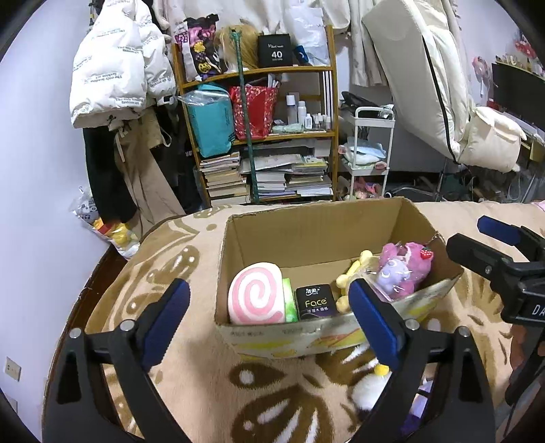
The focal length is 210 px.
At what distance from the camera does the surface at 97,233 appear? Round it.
Approx. 79 cm.
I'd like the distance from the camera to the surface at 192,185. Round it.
Approx. 105 cm.
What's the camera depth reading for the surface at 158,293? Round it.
Approx. 30 cm.
